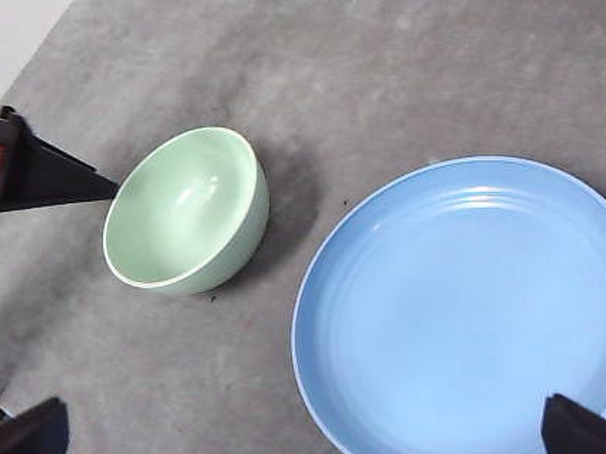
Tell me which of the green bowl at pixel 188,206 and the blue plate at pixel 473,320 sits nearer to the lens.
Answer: the blue plate
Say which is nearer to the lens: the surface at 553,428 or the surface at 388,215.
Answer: the surface at 553,428
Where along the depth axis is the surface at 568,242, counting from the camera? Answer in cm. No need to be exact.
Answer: 36 centimeters
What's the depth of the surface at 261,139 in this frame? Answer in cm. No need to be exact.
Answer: 55 centimeters
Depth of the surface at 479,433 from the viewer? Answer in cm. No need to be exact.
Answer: 33 centimeters
